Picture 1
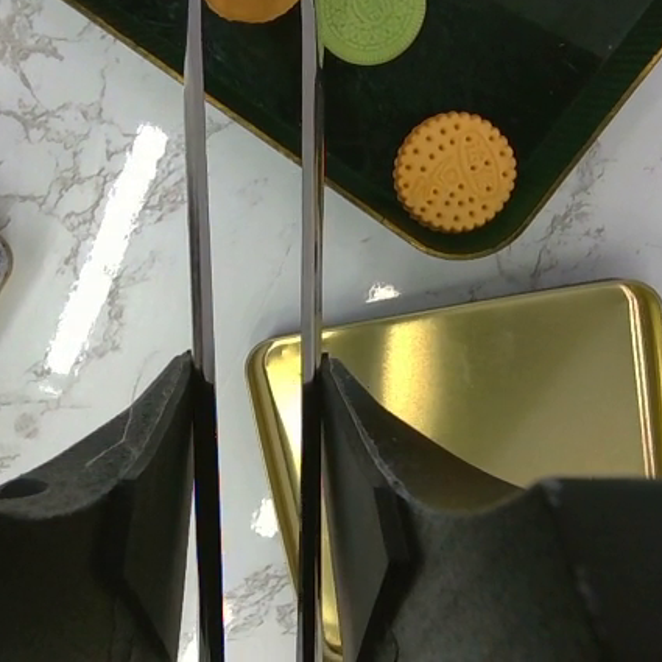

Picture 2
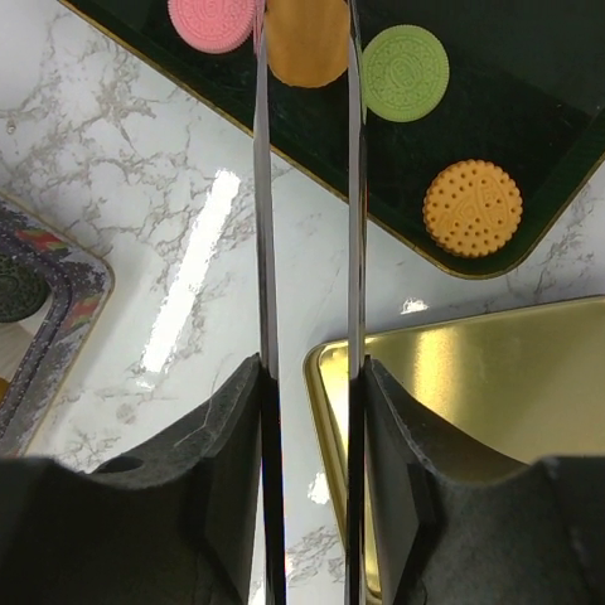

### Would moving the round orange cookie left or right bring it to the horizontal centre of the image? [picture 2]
left

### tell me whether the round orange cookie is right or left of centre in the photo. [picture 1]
right

